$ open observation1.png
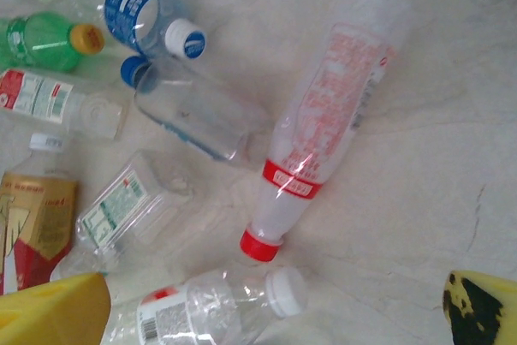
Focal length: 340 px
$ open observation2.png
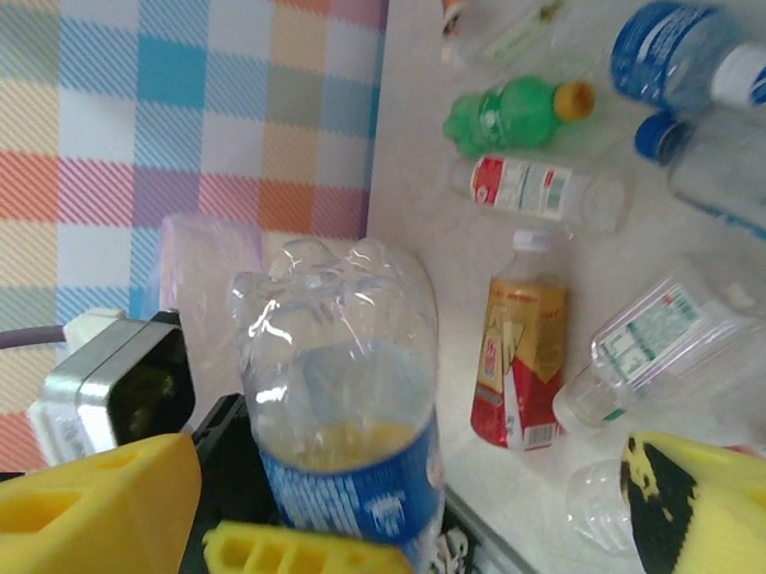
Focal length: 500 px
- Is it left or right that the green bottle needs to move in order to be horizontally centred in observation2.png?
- Left.
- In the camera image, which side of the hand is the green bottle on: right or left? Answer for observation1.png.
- Left.
